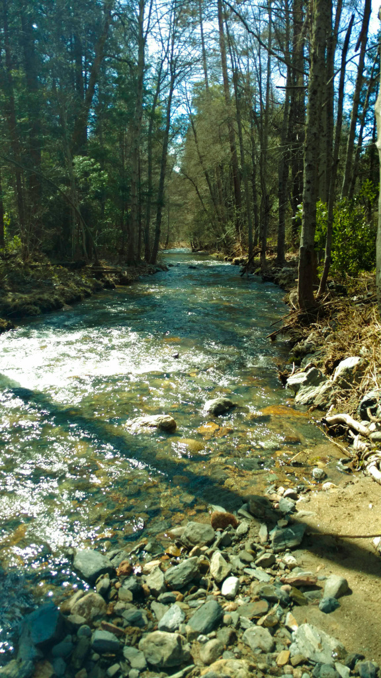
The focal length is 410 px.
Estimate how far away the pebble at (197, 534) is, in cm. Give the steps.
Edges: (180, 536), (215, 536)
Real span ~ 24.5 cm
Apparent span = 215 - 180 = 35 px
Distance from the camera = focal length * real span / apparent span = 410 * 24.5 / 35 = 287.0 cm
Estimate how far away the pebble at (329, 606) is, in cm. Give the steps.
Edges: (318, 605), (340, 605)
Real span ~ 11.6 cm
Apparent span = 340 - 318 = 22 px
Distance from the camera = focal length * real span / apparent span = 410 * 11.6 / 22 = 216.2 cm
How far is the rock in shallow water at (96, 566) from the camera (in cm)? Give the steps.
Edges: (73, 565), (112, 565)
Real span ~ 25.1 cm
Apparent span = 112 - 73 = 39 px
Distance from the camera = focal length * real span / apparent span = 410 * 25.1 / 39 = 263.9 cm
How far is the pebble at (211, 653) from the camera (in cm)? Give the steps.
Edges: (200, 658), (223, 643)
Real span ~ 13.8 cm
Apparent span = sqrt((223 - 200)**2 + (658 - 643)**2) = 27 px
Distance from the camera = focal length * real span / apparent span = 410 * 13.8 / 27 = 209.6 cm
